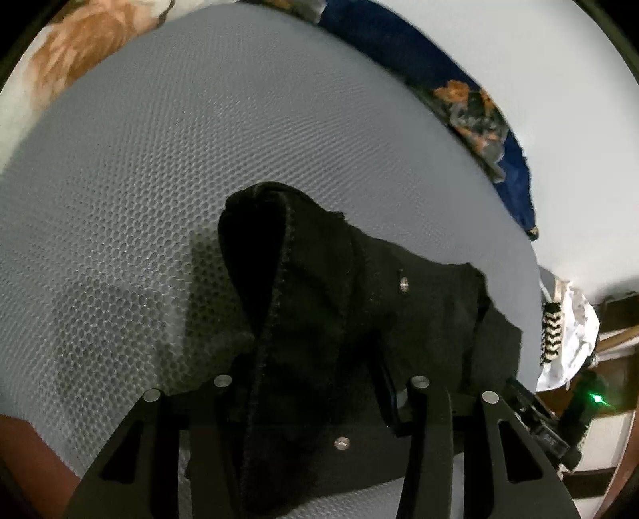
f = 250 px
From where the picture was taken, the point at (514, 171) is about 42 cm away.
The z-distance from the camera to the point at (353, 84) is 26 cm.
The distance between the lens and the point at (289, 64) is 21 cm.
